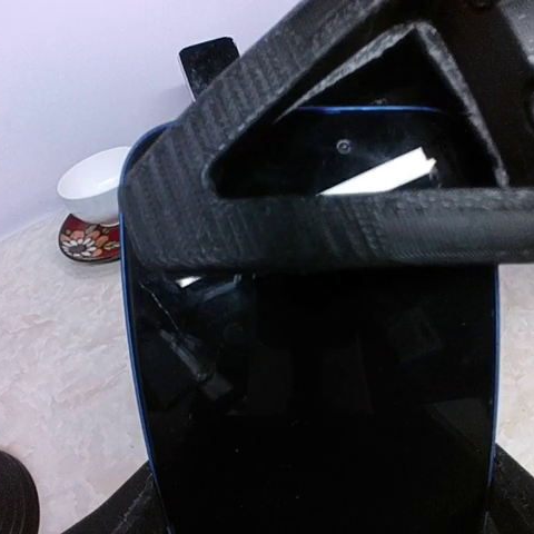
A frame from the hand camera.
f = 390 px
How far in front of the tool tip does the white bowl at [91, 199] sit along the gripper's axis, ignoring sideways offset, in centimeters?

~30 cm

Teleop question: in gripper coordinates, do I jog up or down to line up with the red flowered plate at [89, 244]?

Down

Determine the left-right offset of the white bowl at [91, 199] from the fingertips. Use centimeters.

Left by 25 cm

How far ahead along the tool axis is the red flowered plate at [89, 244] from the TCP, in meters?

~0.32 m

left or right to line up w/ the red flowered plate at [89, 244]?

Left

